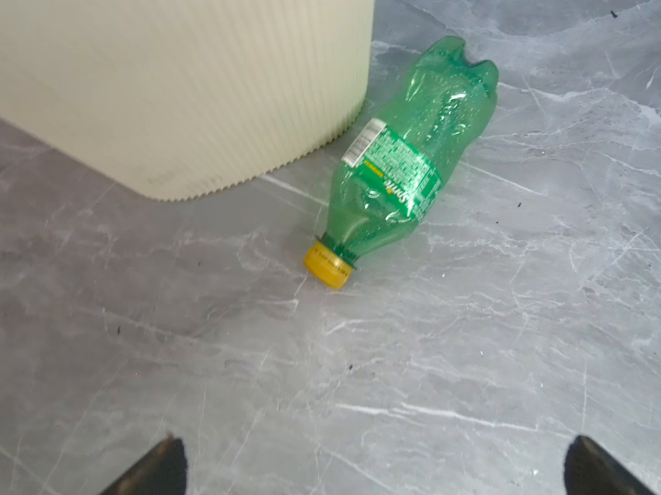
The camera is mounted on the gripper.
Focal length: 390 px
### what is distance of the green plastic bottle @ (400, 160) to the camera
roughly 8.8 inches

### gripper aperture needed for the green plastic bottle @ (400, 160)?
roughly 2.2 inches

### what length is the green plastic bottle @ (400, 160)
roughly 5.7 inches

